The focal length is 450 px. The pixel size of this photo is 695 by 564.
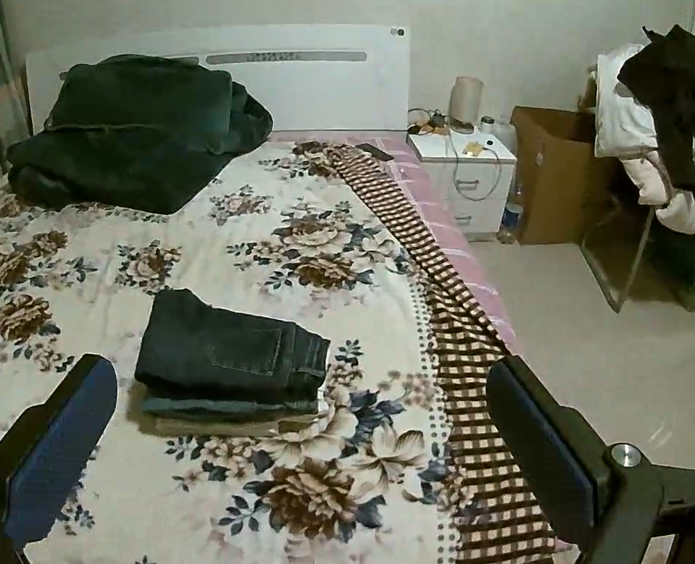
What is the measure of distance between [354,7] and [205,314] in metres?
1.46

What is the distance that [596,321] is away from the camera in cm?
164.6

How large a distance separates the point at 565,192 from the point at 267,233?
4.688 ft

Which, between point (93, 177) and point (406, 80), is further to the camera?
point (406, 80)

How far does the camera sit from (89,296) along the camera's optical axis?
917 mm

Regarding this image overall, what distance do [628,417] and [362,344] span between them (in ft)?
3.62

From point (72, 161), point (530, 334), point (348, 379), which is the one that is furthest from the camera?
point (530, 334)

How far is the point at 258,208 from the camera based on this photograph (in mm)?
1274

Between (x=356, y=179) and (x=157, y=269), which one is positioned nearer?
(x=157, y=269)

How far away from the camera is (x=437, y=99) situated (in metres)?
1.88

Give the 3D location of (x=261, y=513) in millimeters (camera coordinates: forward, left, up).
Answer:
(606, 120, -359)

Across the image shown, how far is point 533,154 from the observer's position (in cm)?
181.9

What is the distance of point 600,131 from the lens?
4.960ft

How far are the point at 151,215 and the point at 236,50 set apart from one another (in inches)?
33.08

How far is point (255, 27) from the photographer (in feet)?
5.02

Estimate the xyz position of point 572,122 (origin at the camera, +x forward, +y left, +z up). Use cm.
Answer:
(200.2, -120.3, 78.8)

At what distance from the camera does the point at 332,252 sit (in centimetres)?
111.5

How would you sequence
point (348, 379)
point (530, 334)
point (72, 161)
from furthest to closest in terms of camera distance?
point (530, 334) → point (72, 161) → point (348, 379)

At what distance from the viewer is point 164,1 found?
142.2 centimetres

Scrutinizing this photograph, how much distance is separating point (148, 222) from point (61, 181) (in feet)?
1.15

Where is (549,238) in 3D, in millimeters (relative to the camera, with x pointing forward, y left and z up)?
(2034, -1006, 190)

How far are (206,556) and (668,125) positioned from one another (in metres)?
1.84

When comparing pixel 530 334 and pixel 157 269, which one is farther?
pixel 530 334
